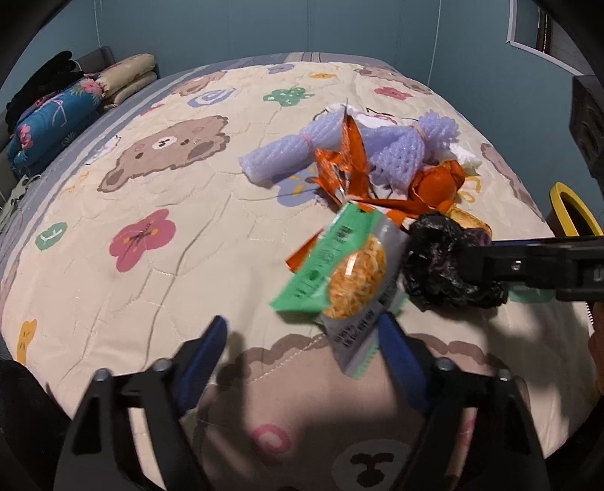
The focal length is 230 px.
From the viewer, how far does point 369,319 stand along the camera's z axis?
0.354 ft

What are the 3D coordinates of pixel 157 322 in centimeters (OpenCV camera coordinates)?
(-9.9, 4.5, 13.3)

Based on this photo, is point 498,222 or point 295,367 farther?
point 498,222

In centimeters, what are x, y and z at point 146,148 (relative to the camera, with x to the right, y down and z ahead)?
(-26.6, -18.5, 30.0)

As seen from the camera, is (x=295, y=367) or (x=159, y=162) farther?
(x=159, y=162)

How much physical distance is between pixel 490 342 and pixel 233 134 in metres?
0.373

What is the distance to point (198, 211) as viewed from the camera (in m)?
0.201

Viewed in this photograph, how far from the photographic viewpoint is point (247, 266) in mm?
162

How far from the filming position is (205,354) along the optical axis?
8.2cm

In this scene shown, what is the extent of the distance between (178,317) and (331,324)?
0.334 feet

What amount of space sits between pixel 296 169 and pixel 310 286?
0.159 m

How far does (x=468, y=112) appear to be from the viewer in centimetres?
76.6

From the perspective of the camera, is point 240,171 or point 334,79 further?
point 334,79

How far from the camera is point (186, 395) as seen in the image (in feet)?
0.203

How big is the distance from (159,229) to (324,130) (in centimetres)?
20.0

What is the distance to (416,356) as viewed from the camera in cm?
7.6

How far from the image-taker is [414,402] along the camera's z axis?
6.6cm

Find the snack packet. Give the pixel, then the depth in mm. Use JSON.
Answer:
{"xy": [347, 279], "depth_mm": 103}
